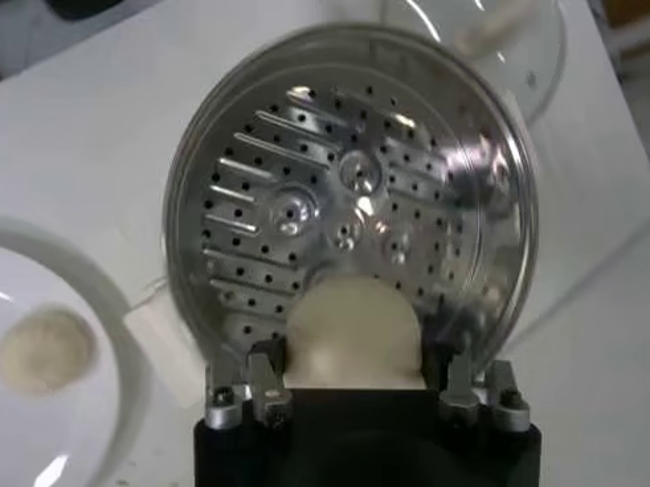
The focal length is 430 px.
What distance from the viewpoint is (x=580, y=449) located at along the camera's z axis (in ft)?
1.509

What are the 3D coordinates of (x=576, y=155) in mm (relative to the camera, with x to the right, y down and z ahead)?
(366, -128, 621)

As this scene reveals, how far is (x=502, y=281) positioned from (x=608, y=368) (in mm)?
309

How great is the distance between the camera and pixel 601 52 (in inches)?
24.21

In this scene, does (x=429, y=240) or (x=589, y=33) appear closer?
(x=429, y=240)

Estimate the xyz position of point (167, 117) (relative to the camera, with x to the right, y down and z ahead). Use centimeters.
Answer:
(-16.7, -13.4, 46.2)

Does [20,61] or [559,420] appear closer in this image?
[559,420]

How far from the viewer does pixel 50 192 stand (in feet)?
1.431

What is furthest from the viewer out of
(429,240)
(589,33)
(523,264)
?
(589,33)

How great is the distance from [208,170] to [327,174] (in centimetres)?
9.6

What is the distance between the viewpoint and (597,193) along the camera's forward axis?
640 millimetres

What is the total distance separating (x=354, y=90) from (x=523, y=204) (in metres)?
0.166

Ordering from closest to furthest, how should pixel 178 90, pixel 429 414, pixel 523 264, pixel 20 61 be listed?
pixel 429 414
pixel 523 264
pixel 178 90
pixel 20 61

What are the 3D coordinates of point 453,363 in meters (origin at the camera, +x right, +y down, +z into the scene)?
(0.057, 0.053, 0.192)

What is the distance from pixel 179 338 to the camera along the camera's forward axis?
348 mm

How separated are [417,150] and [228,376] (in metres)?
0.277

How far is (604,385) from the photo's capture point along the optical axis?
1.720 ft

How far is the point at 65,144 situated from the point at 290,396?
0.409 meters

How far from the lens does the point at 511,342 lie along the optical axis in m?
0.624

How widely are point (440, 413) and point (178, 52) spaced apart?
450 millimetres

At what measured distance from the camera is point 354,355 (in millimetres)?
215

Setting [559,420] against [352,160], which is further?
[559,420]

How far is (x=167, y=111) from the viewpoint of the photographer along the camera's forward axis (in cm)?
46.1
